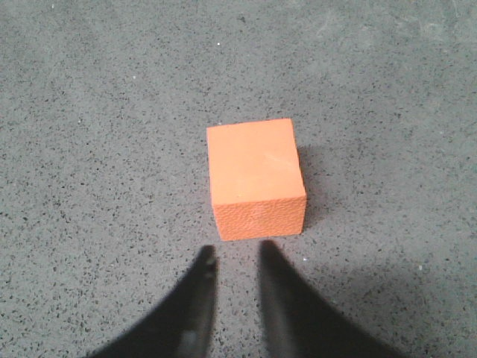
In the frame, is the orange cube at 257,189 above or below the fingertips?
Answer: The orange cube at 257,189 appears above the fingertips in the frame.
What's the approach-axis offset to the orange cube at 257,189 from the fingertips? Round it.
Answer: The orange cube at 257,189 is 0.11 m ahead.
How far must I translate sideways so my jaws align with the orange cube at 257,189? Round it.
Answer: Should be 0.01 m to the right.
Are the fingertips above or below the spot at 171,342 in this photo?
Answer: The fingertips appear above the spot at 171,342 in the photo.
